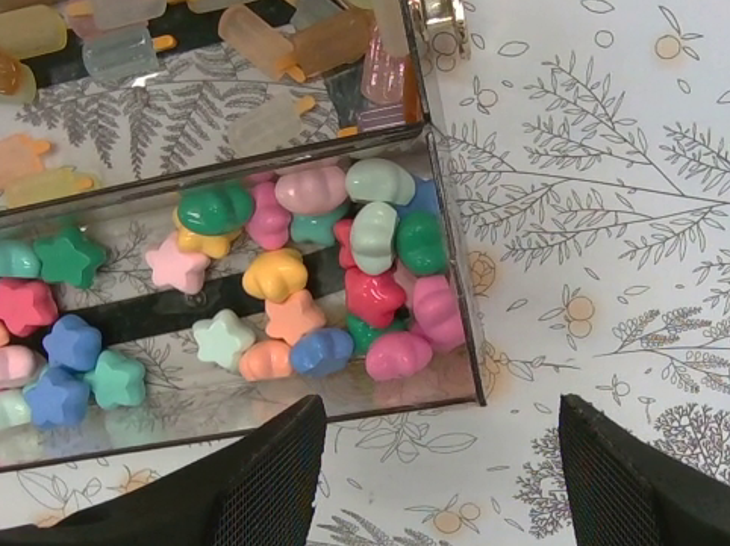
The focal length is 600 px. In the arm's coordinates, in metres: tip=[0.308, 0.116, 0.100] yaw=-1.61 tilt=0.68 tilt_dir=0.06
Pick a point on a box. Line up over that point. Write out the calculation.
Box: pixel (200, 401)
Where the gripper would land: (455, 356)
Offset right in the image ≈ -0.101 m
Offset up in the image ≈ -0.024 m
Image right, in the arm's axes = (cos(yaw), sin(yaw)) = (cos(-1.61), sin(-1.61)) = (-0.039, -0.999)
Image up, in the arm's axes = (-sin(yaw), cos(yaw)) = (0.999, -0.039)
Move = offset right * image right + offset up * image up = -0.101 * (-0.039, -0.999) + (-0.024) * (0.999, -0.039) = (-0.020, 0.102) m
Goal = tip + move = (0.308, 0.116) + (-0.020, 0.102) = (0.288, 0.218) m
Distance to move = sqrt((-0.020)^2 + 0.102^2) = 0.104 m
Lined up before moving (within 0.02 m)? 0.104 >= 0.02, so no
